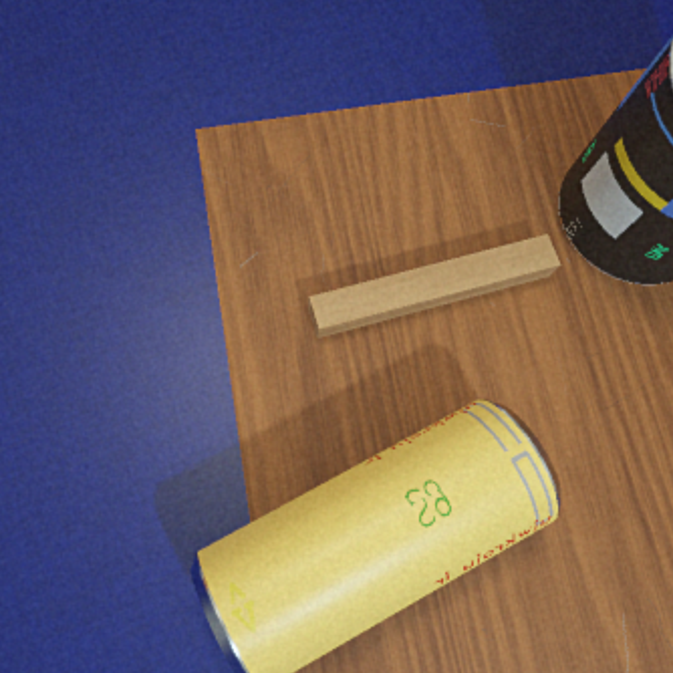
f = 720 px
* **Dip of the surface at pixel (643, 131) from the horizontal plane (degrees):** 90
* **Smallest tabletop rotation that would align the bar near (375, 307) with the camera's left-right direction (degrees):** 17
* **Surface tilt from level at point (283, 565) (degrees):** 18
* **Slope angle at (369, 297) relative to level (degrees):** 0
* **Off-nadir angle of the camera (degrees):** 17
